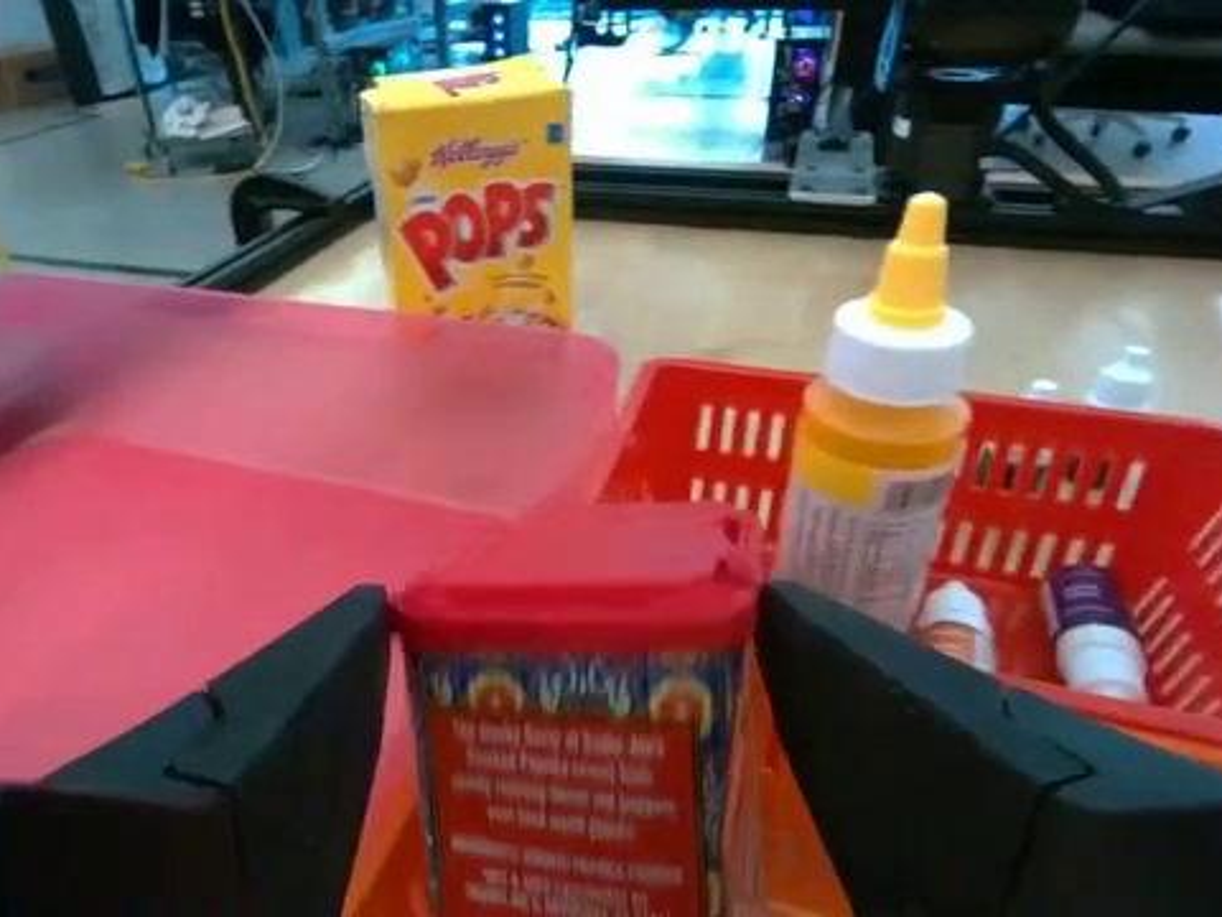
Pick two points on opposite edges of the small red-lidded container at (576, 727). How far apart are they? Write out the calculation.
Actual size ≈ 3.9 cm
Opposite edges: (413, 710), (739, 710)
Size in pixels = 739 − 413 = 326 px
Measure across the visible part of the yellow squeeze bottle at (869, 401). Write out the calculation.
Actual size ≈ 3.3 cm
Opposite edges: (807, 388), (966, 422)
Size in pixels = √((966 − 807)² + (422 − 388)²) = 163 px
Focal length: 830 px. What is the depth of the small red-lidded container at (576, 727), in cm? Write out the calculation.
Distance = focal length × actual size / size in pixels = 830 × 3.9 / 326 = 9.9 cm
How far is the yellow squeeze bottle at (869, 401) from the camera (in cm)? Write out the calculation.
Distance = focal length × actual size / size in pixels = 830 × 3.3 / 163 = 16.8 cm
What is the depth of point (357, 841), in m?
0.090
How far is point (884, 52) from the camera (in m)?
0.482
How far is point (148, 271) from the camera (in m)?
2.977
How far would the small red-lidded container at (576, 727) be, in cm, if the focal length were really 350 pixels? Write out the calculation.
Distance = focal length × actual size / size in pixels = 350 × 3.9 / 326 = 4.2 cm
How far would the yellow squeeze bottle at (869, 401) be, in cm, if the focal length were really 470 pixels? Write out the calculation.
Distance = focal length × actual size / size in pixels = 470 × 3.3 / 163 = 9.5 cm
